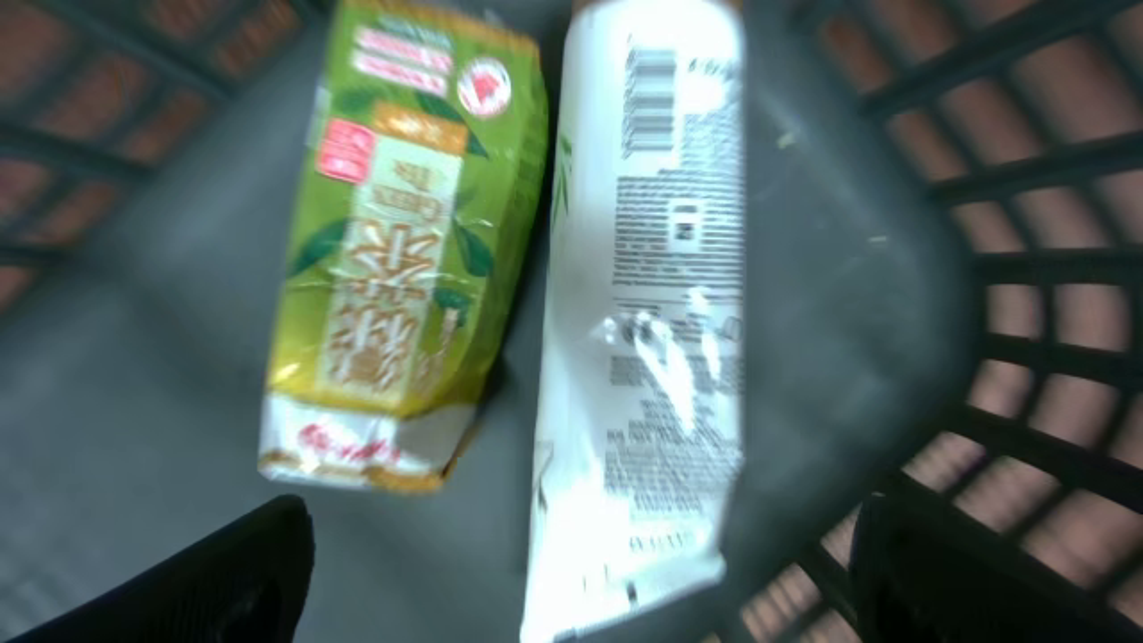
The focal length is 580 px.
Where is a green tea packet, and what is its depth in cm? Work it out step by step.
Position in the image: (402, 250)
Edge pixels: (292, 230), (516, 273)
Span in the image = √((516 − 292)² + (273 − 230)²) = 228 px
Real span ≈ 6.2 cm
Distance from the camera = focal length × real span ÷ span in the image = 580 × 6.2 ÷ 228 = 15.8 cm
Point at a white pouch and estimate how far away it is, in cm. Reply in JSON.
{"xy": [652, 306], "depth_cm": 16.1}
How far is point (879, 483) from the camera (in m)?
0.191
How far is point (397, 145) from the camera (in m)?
0.151
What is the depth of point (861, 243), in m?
0.201
